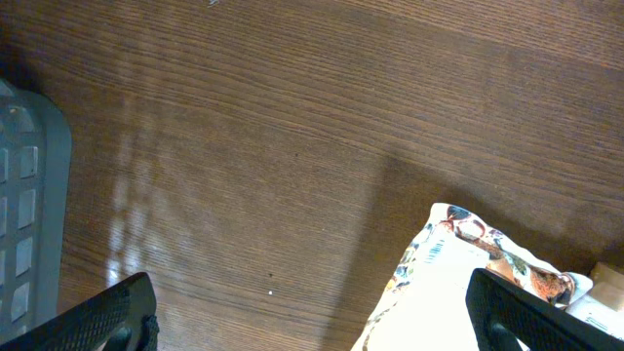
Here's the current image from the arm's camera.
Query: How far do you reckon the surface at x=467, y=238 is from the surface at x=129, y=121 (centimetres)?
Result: 28.8 cm.
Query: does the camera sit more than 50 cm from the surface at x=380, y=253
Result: No.
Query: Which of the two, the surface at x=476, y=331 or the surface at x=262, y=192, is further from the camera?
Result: The surface at x=262, y=192.
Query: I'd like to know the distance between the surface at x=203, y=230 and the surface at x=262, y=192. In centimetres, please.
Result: 6.3 cm.
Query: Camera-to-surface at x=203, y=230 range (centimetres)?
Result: 27.2 cm.
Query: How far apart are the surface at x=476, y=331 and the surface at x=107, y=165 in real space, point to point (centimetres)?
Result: 29.0 cm.
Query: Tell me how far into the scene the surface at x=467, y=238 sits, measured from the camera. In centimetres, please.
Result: 24.2 cm.
